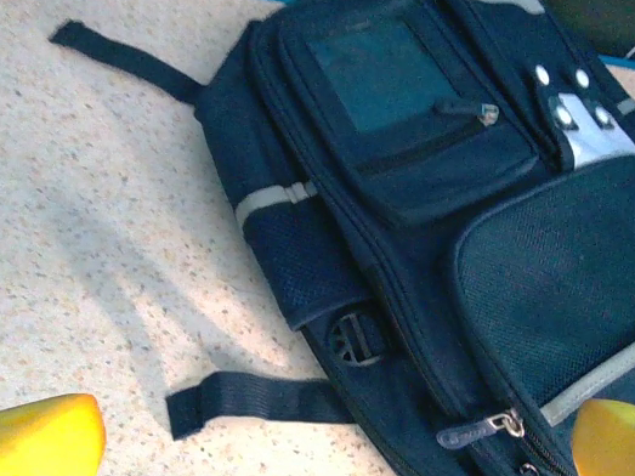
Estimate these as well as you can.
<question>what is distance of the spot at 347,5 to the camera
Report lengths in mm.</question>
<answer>332 mm</answer>
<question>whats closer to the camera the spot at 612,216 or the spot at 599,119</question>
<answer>the spot at 612,216</answer>
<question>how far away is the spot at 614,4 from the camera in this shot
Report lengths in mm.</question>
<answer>517 mm</answer>
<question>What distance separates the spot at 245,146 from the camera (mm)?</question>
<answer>303 mm</answer>
